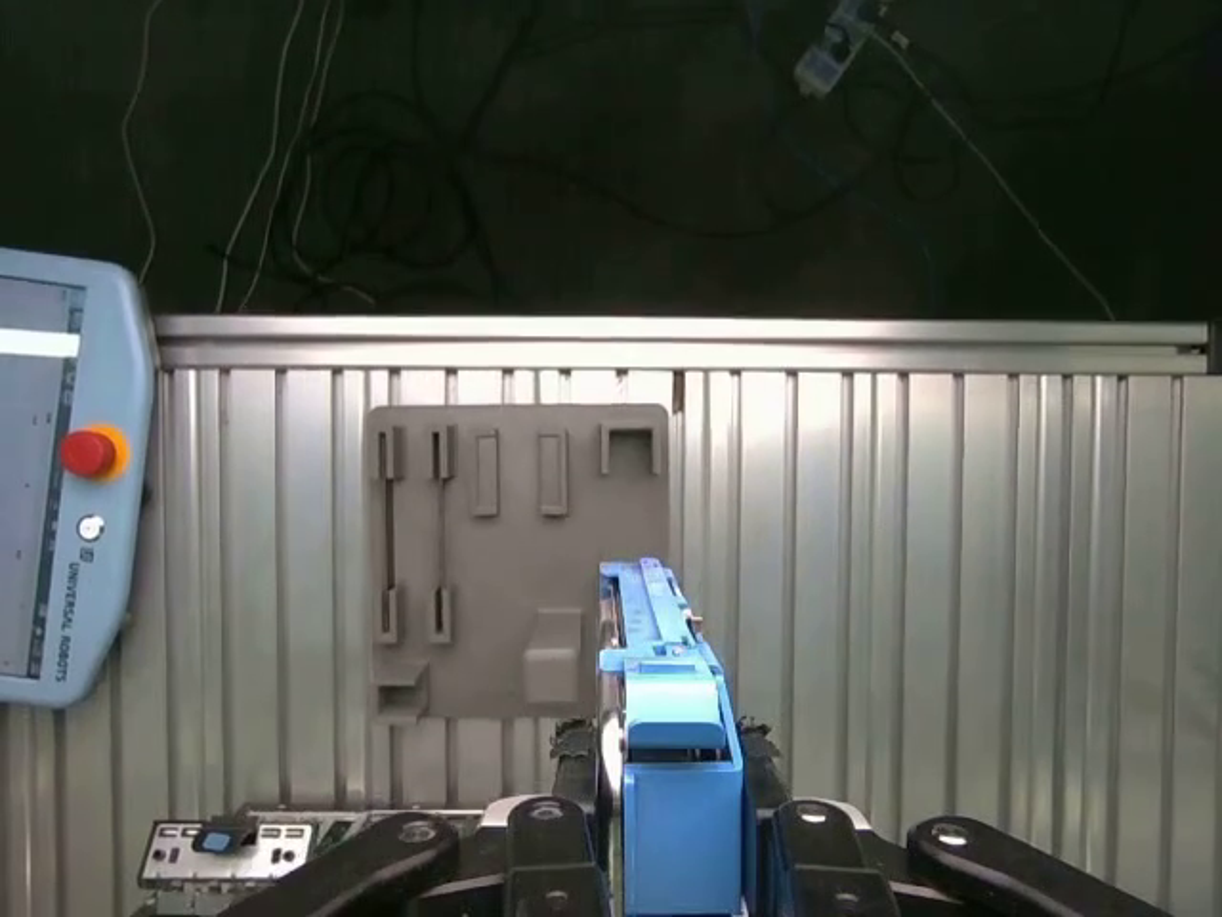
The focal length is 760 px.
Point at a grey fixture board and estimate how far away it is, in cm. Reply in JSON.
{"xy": [503, 505], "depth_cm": 51.8}
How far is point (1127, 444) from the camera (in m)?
0.53
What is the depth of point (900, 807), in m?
0.54
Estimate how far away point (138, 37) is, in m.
1.35
